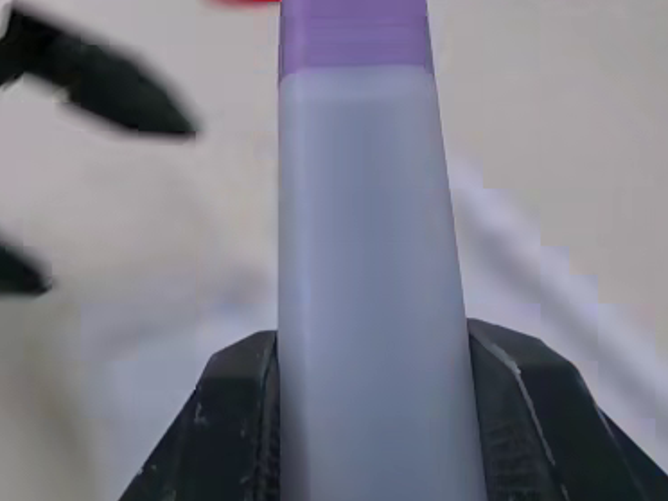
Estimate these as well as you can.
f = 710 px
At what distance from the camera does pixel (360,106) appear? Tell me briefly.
Around 107mm.

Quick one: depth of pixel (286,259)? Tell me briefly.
The camera is 99mm from pixel (286,259).

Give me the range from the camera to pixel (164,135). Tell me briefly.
Estimated at 228mm.

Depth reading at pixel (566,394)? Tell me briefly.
That's 73mm.

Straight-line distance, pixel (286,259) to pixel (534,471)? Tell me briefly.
It comes to 45mm.

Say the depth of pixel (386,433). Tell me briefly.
The depth is 84mm.

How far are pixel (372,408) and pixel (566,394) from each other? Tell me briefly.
Looks like 23mm.

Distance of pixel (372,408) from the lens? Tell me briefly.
Depth: 85mm.

